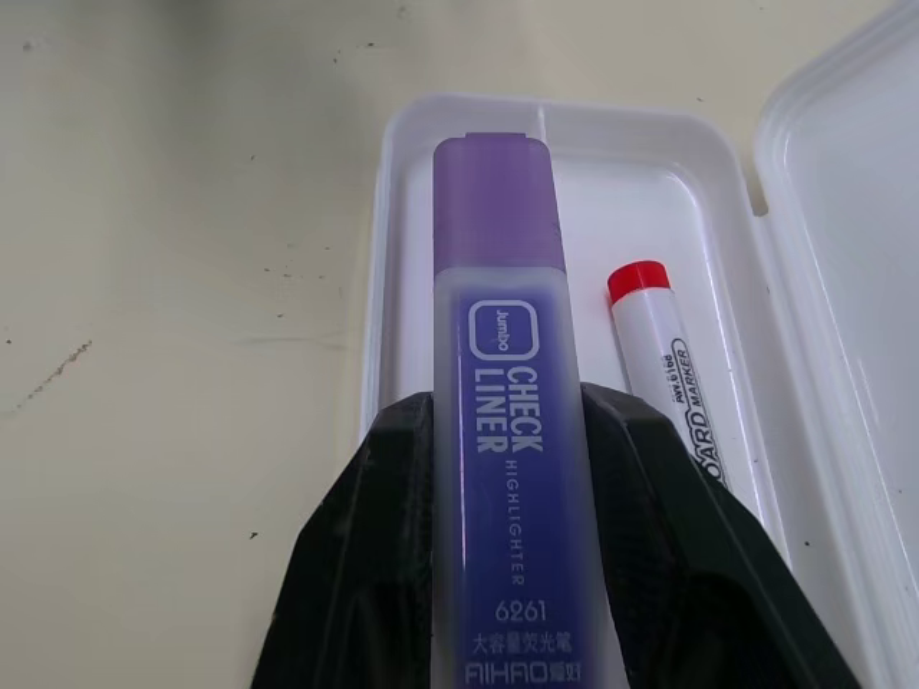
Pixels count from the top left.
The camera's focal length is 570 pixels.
Prompt: Ignore everything else; how wide is the lid at pixel x=496, y=214?
Response: Somewhere near 0.9 in.

Prompt: Need depth of the lid at pixel x=496, y=214 from the camera.
Response: 4.1 in.

